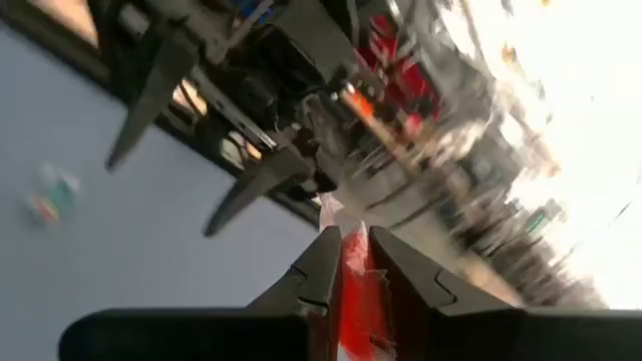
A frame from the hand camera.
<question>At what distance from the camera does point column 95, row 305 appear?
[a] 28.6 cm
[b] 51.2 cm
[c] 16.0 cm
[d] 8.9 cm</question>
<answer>[a]</answer>
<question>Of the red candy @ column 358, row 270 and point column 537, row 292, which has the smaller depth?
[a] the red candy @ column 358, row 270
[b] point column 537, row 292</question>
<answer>[a]</answer>
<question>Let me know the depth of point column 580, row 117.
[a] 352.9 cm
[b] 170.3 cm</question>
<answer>[a]</answer>
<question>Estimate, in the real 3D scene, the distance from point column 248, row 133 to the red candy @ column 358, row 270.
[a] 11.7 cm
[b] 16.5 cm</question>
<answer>[b]</answer>
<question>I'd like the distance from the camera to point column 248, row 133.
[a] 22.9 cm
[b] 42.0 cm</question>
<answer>[a]</answer>
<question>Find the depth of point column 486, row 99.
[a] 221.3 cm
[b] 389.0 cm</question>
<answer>[b]</answer>
